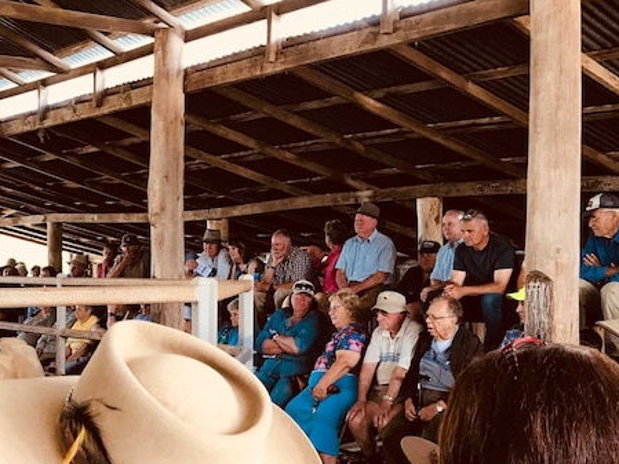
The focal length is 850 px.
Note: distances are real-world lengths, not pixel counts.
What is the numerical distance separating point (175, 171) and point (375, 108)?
74.9 inches

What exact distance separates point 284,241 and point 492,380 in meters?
6.65

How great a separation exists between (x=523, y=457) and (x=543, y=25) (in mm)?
3766

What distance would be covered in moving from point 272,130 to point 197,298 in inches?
266

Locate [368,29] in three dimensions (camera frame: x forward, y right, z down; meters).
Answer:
(6.09, 0.42, -1.46)

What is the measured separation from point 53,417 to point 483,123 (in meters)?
6.72

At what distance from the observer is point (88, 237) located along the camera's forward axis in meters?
16.8

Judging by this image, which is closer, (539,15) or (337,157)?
(539,15)

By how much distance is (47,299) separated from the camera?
202 cm

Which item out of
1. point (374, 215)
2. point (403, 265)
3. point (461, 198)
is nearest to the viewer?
point (374, 215)

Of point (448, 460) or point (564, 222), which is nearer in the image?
point (448, 460)

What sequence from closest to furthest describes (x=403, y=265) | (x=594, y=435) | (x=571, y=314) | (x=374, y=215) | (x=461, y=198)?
(x=594, y=435)
(x=571, y=314)
(x=374, y=215)
(x=403, y=265)
(x=461, y=198)

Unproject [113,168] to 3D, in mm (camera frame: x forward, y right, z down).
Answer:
(11770, -2763, -894)

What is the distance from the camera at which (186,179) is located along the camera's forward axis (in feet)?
37.3

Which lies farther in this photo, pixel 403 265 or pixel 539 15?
pixel 403 265

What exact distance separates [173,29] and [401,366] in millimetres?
3683

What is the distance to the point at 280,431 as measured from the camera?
5.31ft

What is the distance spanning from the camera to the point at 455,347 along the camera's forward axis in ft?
16.2

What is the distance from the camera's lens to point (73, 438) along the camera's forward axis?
3.98ft

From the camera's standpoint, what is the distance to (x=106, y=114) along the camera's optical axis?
900 centimetres

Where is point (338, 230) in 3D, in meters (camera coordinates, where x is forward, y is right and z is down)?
(7.24, 0.24, -0.01)

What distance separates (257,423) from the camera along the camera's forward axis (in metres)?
1.23

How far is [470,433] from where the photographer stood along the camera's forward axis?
995mm
